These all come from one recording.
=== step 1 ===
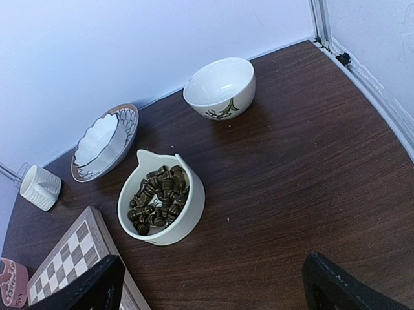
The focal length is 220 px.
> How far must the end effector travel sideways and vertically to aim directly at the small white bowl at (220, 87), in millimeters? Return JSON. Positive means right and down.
{"right_mm": 15, "down_mm": -44}
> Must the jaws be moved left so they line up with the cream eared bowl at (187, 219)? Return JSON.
{"answer": true}
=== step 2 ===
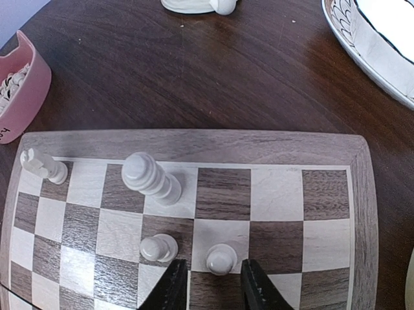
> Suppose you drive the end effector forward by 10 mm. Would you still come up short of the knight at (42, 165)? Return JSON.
{"answer": true}
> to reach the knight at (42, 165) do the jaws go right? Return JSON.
{"answer": false}
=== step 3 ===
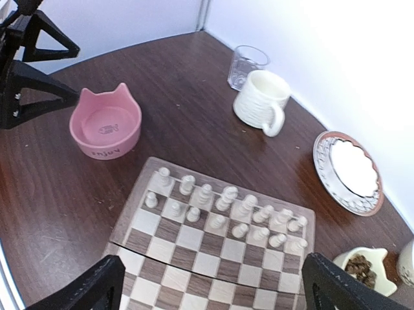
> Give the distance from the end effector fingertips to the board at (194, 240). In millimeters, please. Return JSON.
{"answer_mm": 193}
